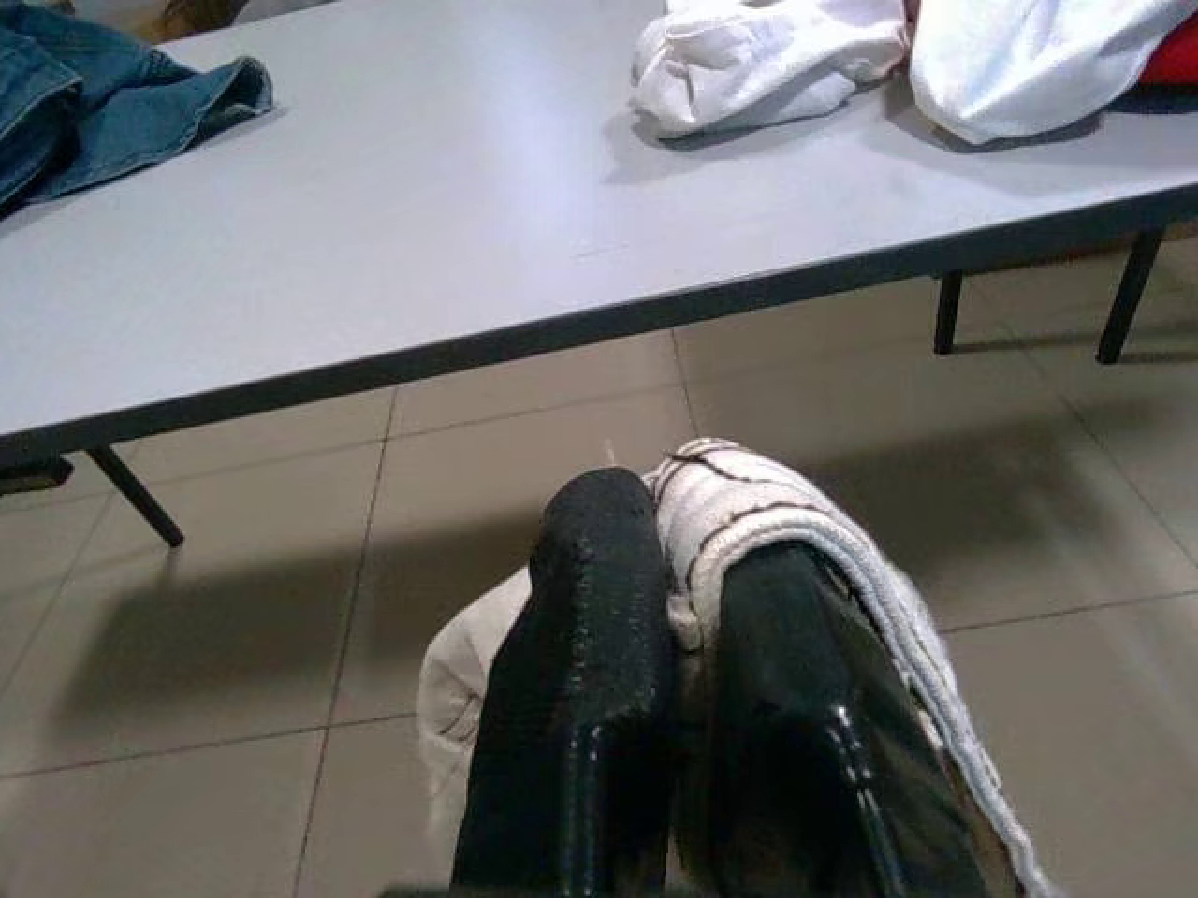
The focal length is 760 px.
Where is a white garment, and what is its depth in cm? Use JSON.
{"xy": [721, 64], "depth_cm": 34.7}
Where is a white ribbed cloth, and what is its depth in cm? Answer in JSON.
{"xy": [725, 500], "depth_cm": 7.6}
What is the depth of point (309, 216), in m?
0.409
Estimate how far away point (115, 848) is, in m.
0.915
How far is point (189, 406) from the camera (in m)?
0.314
